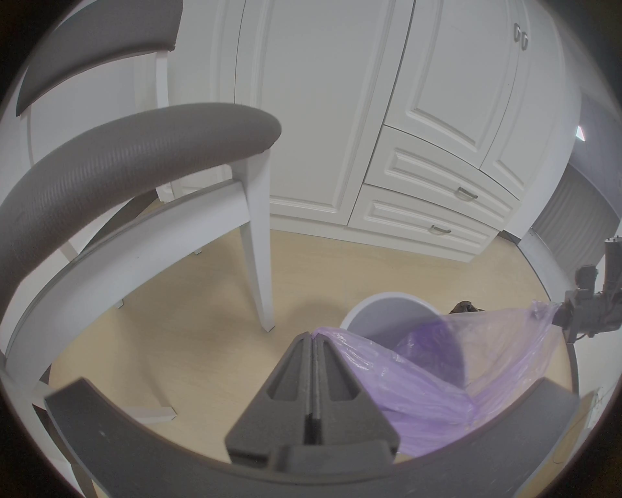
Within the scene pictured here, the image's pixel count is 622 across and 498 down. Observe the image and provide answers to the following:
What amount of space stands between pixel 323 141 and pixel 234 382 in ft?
2.116

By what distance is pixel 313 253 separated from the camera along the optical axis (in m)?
0.616

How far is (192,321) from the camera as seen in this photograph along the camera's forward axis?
0.372 meters

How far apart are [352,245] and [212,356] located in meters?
0.605

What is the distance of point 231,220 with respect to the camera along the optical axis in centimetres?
13.5

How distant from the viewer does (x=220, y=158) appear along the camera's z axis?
76mm

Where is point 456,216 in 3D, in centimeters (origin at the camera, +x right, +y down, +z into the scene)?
(58.3, -13.5, 53.6)

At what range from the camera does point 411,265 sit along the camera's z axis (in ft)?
2.149

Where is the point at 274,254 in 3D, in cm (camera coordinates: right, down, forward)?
(-13.0, 1.5, 58.6)

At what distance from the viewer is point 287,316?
438 millimetres

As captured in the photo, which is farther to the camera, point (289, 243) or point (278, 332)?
point (289, 243)

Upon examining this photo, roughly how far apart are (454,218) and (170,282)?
105.8 cm

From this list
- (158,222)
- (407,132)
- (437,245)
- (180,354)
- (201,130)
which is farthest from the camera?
(437,245)

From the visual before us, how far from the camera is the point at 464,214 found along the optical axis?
525mm

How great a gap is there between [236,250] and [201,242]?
48.5 centimetres

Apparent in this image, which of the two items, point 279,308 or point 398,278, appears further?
point 398,278

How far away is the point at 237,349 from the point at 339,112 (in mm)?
645

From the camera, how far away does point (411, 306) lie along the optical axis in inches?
10.04

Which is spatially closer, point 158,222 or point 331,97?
point 158,222

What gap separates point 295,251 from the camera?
61.0 centimetres

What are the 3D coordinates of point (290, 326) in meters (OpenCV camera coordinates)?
(-0.054, 0.204, 0.419)

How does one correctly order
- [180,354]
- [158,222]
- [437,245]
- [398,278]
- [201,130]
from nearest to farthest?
[201,130], [158,222], [180,354], [398,278], [437,245]

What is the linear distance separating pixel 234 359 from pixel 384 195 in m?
0.641
